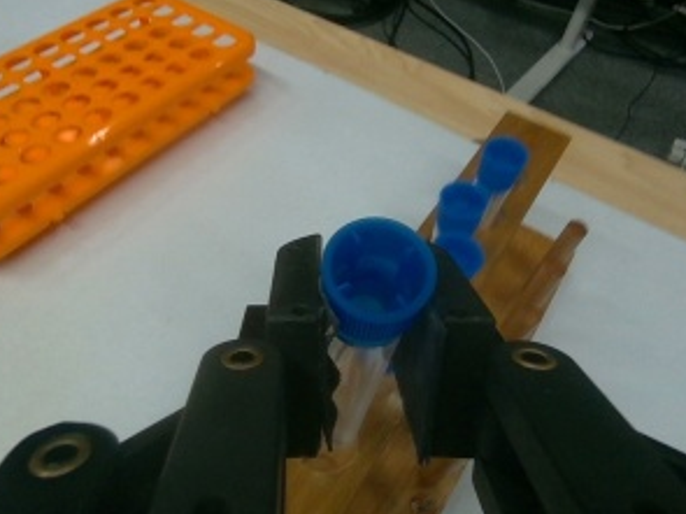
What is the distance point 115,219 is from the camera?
317 mm

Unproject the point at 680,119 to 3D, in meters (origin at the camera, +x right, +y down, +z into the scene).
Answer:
(0.920, -0.377, 1.439)

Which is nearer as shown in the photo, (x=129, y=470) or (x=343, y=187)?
(x=129, y=470)

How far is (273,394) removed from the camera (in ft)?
0.205

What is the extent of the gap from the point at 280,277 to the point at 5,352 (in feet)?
0.813

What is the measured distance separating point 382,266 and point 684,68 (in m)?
1.903

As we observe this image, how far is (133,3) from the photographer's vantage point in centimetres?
38.6

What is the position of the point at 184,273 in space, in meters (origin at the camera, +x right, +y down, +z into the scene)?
(-0.095, 0.010, 0.297)

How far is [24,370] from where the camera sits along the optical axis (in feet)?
0.832

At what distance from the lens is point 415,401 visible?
0.086 meters

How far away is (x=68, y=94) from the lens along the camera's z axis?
0.315 metres

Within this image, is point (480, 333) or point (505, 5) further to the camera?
point (505, 5)

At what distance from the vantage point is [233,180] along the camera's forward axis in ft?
1.128

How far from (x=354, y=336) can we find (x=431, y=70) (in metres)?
0.435

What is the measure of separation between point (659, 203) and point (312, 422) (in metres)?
0.392

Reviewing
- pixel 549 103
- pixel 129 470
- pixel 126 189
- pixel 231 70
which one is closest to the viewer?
pixel 129 470

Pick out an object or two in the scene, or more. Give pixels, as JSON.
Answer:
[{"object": "clear test tube", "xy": [359, 377]}]

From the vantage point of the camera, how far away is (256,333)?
0.086m
